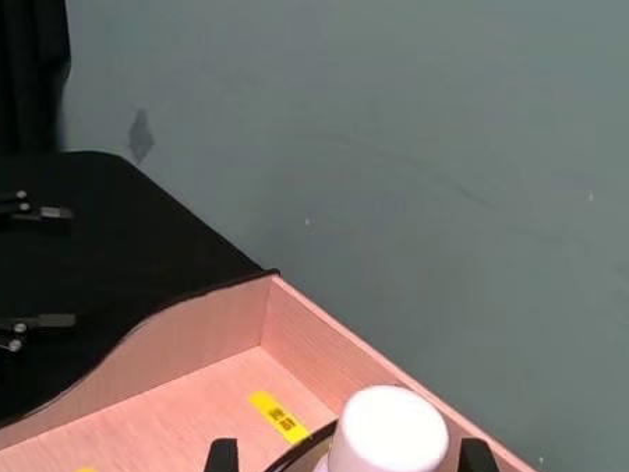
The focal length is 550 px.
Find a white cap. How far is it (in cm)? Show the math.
Pixel: (391, 436)
Endpoints: (336, 431), (434, 470)
Size in pixels = sqrt((434 - 336)^2 + (470 - 431)^2) = 105 px
Actual size: about 3.2 cm
Distance = focal length * actual size / size in pixels = 550 * 3.2 / 105 = 16.8 cm
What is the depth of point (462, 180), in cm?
41.1
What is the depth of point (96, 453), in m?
0.267
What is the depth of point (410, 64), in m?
0.417
